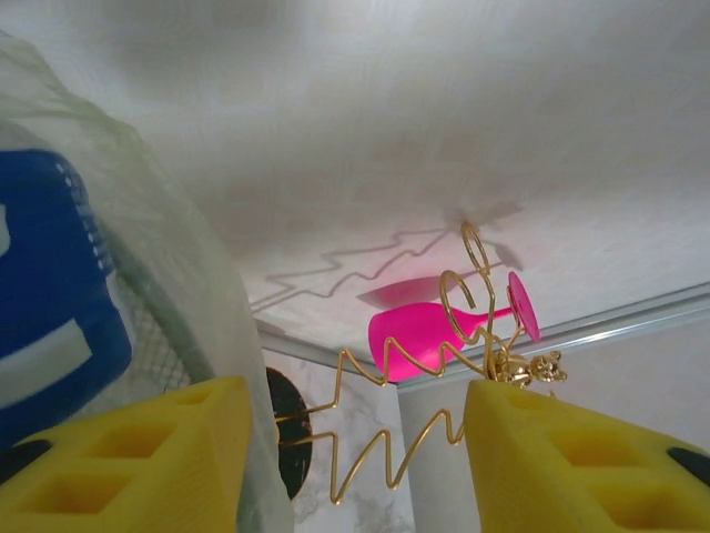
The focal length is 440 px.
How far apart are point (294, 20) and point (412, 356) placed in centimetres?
35.5

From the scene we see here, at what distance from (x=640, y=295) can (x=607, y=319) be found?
63mm

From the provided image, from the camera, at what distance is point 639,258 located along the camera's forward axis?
0.487 m

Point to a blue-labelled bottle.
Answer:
(44, 311)

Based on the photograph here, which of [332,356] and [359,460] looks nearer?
[359,460]

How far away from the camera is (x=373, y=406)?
2.320 ft

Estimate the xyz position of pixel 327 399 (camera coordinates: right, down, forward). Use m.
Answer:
(-0.037, 0.192, 0.619)

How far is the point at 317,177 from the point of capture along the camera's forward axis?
0.311 m

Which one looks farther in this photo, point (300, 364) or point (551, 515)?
point (300, 364)

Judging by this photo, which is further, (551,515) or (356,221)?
(356,221)

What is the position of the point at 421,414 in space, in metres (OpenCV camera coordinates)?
(0.126, 0.281, 0.811)

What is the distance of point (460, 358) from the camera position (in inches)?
15.20

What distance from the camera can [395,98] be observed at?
25.3 cm

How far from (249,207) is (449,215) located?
16.7 centimetres

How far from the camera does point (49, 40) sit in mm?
204

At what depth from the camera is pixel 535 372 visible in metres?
0.336

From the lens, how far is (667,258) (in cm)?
49.5

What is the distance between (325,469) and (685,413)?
492 millimetres
